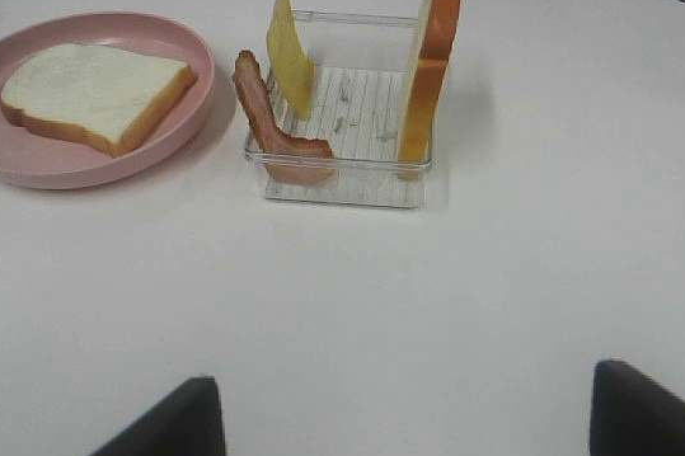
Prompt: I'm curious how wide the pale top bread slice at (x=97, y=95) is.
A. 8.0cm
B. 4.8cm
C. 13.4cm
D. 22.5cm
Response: C.

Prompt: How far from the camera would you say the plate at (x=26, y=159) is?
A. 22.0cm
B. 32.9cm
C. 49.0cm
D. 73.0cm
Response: C.

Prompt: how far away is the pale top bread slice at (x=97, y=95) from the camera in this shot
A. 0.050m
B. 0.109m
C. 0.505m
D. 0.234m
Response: C.

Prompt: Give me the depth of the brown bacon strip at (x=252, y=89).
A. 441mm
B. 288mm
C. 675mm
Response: A.

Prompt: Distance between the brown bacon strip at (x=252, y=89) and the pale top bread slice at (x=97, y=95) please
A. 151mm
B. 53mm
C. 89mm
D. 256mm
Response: A.

